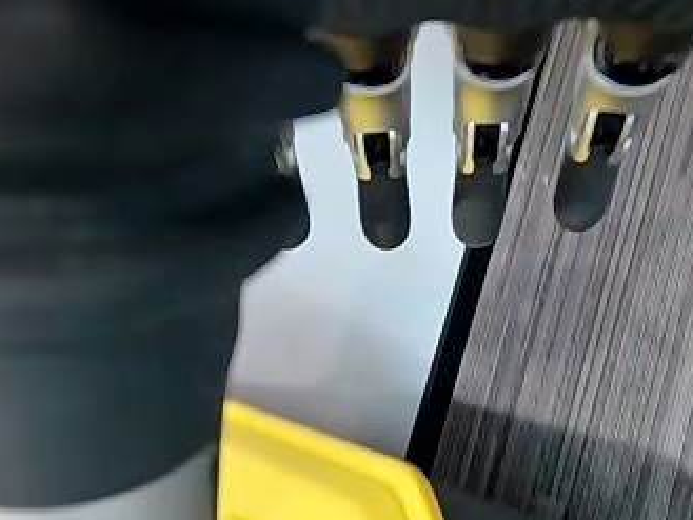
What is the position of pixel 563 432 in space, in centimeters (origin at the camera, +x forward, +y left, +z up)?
(65.9, -22.3, -17.6)

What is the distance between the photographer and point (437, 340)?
0.827 m

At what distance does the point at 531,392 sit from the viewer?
2.291 ft

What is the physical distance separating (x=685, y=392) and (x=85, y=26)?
0.666 meters

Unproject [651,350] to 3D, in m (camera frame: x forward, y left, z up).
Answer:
(0.640, -0.298, -0.089)

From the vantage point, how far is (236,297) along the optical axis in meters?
0.062

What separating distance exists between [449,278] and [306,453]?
515mm

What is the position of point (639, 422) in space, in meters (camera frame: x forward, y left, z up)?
(0.619, -0.282, -0.155)

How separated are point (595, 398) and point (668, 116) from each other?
1.006 ft

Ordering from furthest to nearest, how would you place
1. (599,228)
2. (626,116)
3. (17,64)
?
(599,228) → (626,116) → (17,64)

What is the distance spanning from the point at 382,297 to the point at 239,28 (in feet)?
2.314

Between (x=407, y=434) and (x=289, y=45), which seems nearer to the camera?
(x=289, y=45)

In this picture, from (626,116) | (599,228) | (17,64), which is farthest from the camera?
(599,228)

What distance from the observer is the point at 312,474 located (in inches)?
13.16

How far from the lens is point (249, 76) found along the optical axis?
5.5 centimetres

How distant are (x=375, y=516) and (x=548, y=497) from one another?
406 millimetres

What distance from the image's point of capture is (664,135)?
72.1cm

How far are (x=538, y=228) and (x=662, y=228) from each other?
5.28 inches

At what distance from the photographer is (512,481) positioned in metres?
0.672

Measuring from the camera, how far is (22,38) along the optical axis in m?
0.043

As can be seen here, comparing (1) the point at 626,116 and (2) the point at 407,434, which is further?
(2) the point at 407,434

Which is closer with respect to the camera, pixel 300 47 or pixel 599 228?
pixel 300 47

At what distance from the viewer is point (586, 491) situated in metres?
0.622
